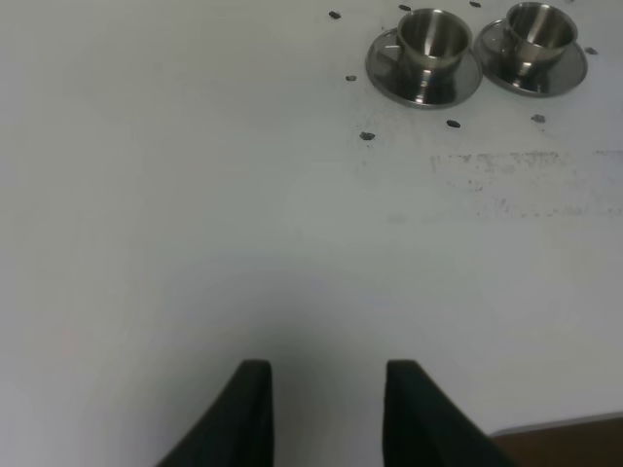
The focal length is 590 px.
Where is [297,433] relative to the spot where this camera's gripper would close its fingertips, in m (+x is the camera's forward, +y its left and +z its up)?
(0.198, 0.014, -0.077)

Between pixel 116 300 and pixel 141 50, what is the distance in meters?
0.23

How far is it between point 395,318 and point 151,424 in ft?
0.51

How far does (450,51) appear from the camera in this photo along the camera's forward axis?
1.579 ft

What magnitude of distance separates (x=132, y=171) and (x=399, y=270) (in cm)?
19.6

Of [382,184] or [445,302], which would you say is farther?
[382,184]

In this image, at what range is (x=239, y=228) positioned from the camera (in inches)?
15.52

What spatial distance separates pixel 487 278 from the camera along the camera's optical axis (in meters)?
0.39

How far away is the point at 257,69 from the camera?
1.594 feet

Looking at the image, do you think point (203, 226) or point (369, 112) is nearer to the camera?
point (203, 226)

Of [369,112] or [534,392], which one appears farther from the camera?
[369,112]

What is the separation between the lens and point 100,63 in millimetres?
471

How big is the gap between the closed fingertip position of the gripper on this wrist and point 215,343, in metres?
0.23

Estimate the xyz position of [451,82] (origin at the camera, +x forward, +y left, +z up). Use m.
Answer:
(0.480, -0.108, 0.125)

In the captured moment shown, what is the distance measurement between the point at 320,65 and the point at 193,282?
9.01 inches

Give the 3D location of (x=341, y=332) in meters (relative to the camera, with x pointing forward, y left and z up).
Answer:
(0.358, -0.015, -0.058)

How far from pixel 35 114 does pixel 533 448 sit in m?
0.40

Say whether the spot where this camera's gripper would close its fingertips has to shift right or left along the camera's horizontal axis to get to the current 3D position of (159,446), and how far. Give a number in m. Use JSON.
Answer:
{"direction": "left", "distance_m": 0.086}

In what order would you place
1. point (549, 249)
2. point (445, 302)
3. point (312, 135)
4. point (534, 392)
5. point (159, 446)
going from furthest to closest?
1. point (312, 135)
2. point (549, 249)
3. point (445, 302)
4. point (534, 392)
5. point (159, 446)

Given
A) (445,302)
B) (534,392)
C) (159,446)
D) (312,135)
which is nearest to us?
(159,446)

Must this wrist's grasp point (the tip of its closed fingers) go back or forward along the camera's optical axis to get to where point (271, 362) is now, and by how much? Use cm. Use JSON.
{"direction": "forward", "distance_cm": 21.9}

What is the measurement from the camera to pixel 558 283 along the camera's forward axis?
39.1cm

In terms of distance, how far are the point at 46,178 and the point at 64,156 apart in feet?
0.07

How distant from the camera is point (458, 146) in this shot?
456mm

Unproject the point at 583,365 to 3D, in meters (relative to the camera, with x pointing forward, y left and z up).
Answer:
(0.359, -0.161, -0.077)

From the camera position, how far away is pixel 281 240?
0.39m

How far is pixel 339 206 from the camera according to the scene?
16.26 inches
